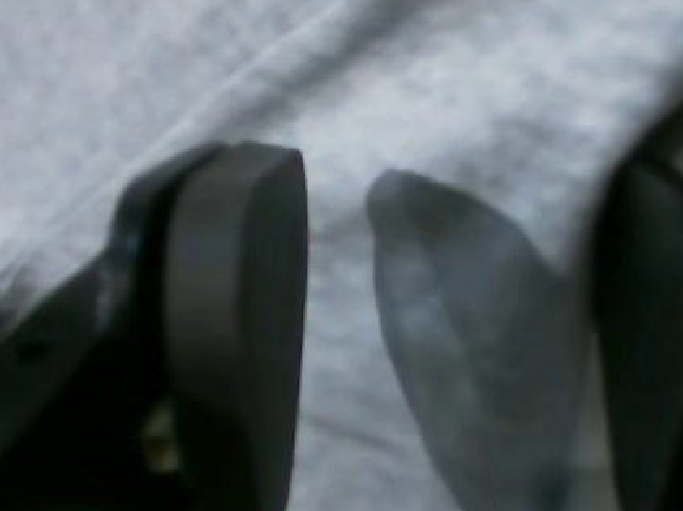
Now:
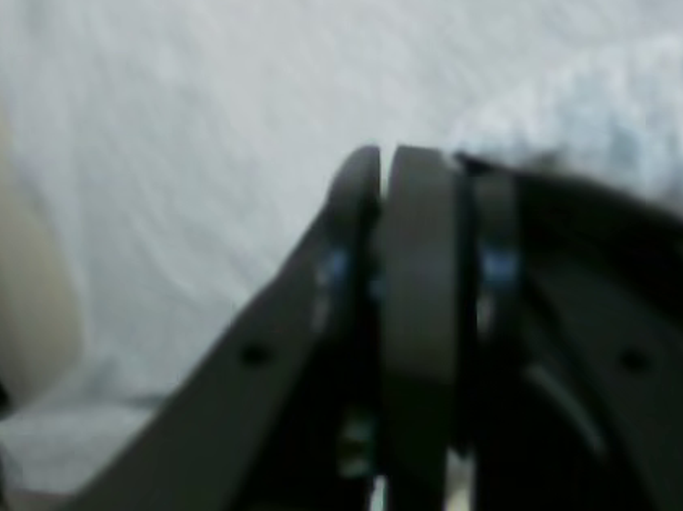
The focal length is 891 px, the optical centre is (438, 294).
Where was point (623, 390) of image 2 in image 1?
on the gripper
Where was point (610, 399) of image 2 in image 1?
on the gripper
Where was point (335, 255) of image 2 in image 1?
on the gripper
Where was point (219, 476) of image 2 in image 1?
on the gripper
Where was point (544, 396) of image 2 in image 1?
on the gripper
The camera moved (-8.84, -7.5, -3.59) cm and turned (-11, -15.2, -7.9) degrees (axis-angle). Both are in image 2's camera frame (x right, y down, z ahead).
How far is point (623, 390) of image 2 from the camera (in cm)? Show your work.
In image 1: it moves with the camera, so can't triangulate
Depth by eye ≈ 7.8 cm
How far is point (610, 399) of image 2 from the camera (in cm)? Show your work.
In image 1: it moves with the camera, so can't triangulate
Depth by eye ≈ 7.7 cm
